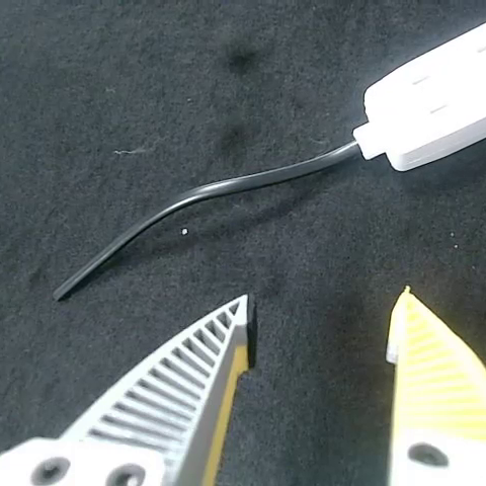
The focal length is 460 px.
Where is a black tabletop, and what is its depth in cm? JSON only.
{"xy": [83, 100], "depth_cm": 20.9}
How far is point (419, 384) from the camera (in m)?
0.104
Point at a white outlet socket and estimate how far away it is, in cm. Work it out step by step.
Location: (453, 92)
Edge pixels: (422, 54), (468, 144)
Apparent size = √((468 − 422)² + (144 − 54)²) = 101 px
True size ≈ 3.3 cm
Depth = focal length × true size ÷ apparent size = 460 × 3.3 ÷ 101 = 15.0 cm
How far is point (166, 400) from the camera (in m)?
0.090
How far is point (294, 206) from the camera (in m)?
0.171
